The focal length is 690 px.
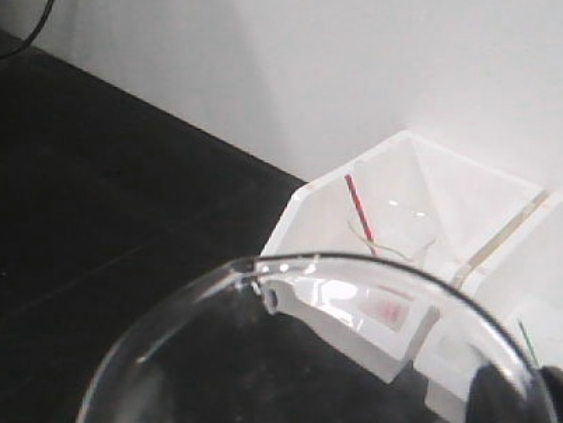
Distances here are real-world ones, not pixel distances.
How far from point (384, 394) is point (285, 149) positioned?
0.735 meters

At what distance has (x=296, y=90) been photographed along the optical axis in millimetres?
801

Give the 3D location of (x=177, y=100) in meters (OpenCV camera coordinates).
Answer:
(-0.136, -0.146, 0.934)

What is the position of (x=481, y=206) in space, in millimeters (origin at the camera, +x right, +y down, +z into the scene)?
(200, -5, 686)

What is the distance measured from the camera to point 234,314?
0.383 feet

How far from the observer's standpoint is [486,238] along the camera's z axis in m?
0.574

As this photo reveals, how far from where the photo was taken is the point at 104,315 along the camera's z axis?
0.605m

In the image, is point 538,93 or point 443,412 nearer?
point 443,412

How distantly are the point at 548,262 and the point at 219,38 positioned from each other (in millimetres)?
460

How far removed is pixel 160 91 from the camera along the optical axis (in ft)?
3.109

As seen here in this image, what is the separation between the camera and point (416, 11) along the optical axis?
0.674 meters

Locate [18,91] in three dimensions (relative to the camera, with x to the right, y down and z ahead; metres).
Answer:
(-0.343, -0.157, 0.949)

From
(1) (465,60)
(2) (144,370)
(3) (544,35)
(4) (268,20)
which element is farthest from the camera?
(4) (268,20)

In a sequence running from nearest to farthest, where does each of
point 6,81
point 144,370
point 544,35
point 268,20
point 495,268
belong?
point 144,370 → point 495,268 → point 544,35 → point 268,20 → point 6,81

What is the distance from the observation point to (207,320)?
0.114 metres

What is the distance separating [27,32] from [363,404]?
3.513 ft

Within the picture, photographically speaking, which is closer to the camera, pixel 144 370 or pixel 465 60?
pixel 144 370

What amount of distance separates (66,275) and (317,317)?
563mm

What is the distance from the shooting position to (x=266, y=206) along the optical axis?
0.780 meters

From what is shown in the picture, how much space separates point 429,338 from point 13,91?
3.050ft

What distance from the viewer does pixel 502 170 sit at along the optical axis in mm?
679

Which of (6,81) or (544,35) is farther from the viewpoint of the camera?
(6,81)

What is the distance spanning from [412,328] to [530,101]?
22.50 inches
